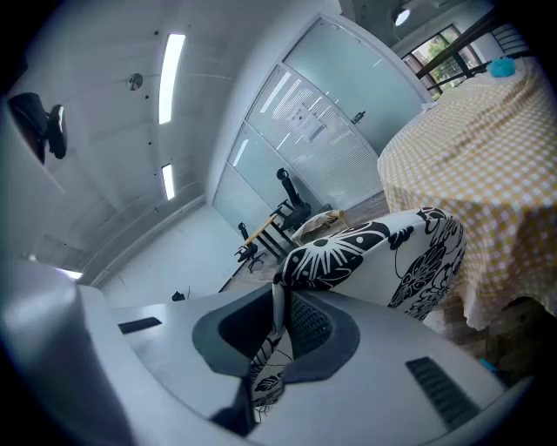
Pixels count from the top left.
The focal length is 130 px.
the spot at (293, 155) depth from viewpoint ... 79.0 in
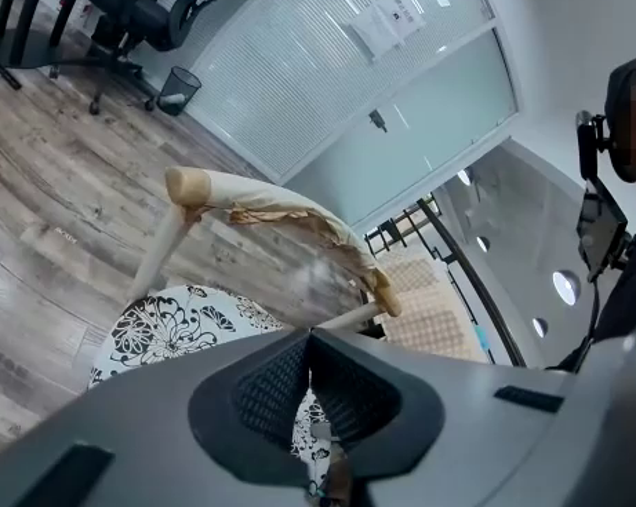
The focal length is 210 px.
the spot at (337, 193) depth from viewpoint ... 76.5 in
